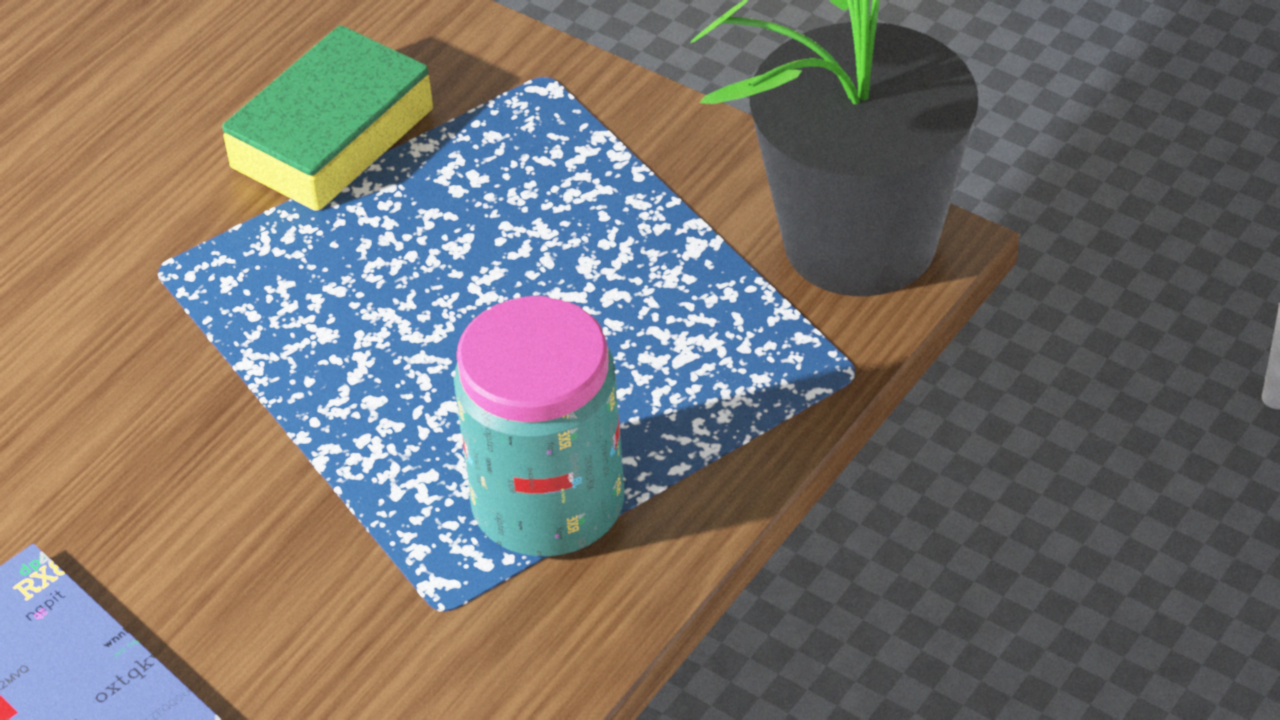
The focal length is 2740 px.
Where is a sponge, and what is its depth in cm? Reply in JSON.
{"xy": [328, 117], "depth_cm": 162.7}
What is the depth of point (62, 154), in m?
1.668
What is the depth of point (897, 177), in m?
1.467
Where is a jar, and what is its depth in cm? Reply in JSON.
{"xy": [540, 426], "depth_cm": 136.2}
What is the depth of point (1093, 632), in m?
2.508
